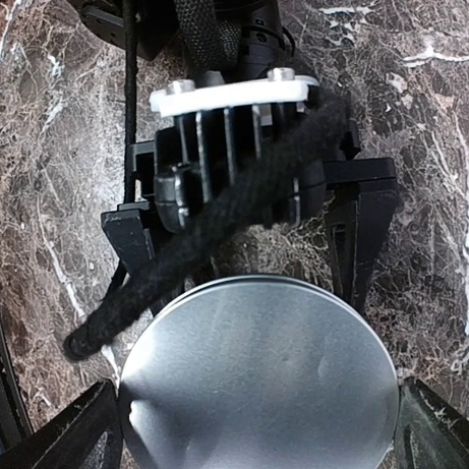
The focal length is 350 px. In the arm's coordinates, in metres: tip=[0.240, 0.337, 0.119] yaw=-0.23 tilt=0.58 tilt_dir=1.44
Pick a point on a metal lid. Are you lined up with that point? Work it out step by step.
Metal lid: pixel (257, 371)
Going straight down, the gripper lands at: (257, 402)
Offset right in the picture ≈ 0.001 m
Offset up in the picture ≈ 0.010 m
Picture right, in the arm's axes = (cos(yaw), sin(yaw)) = (cos(-0.23), sin(-0.23)) = (0.974, -0.228)
Picture up, in the arm's axes = (-sin(yaw), cos(yaw)) = (0.228, 0.974)
Move = offset right * picture right + offset up * picture up = 0.001 * (0.974, -0.228) + 0.010 * (0.228, 0.974) = (0.003, 0.010) m
New position = tip + move = (0.240, 0.337) + (0.003, 0.010) = (0.243, 0.347) m
Distance to move = sqrt(0.003^2 + 0.010^2) = 0.010 m
Lined up (within 0.02 m)? 0.010 < 0.02, so yes
